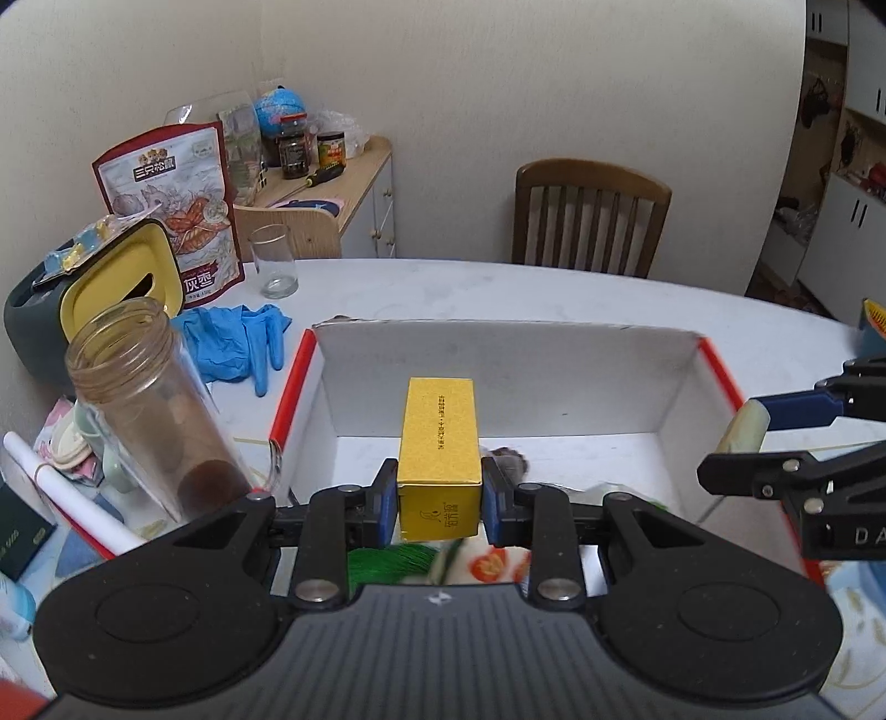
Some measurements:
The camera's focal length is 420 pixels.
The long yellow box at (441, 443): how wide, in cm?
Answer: Looks like 2.8 cm.
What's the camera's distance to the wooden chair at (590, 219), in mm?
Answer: The depth is 1084 mm.
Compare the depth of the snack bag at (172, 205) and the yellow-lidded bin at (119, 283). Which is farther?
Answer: The more distant is the snack bag.
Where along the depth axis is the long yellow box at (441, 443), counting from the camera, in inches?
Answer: About 5.7 in from the camera.
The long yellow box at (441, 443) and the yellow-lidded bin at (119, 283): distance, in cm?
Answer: Close to 38.2 cm.
